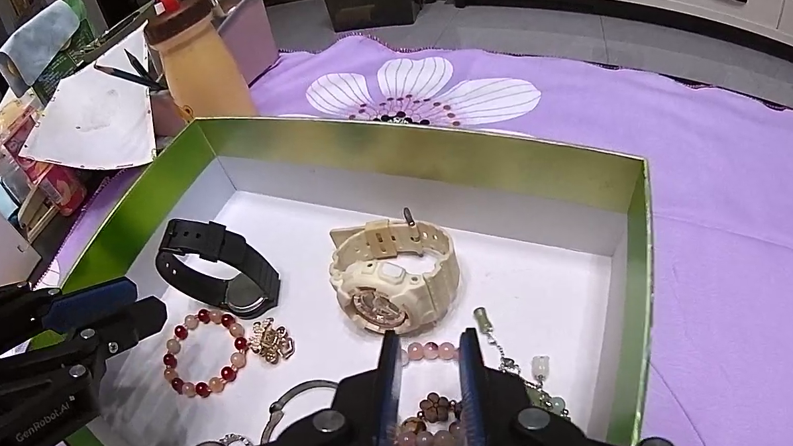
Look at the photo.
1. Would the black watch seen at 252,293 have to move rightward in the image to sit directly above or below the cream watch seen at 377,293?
Yes.
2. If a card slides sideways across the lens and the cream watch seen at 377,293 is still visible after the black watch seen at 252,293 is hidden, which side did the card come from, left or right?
Left.
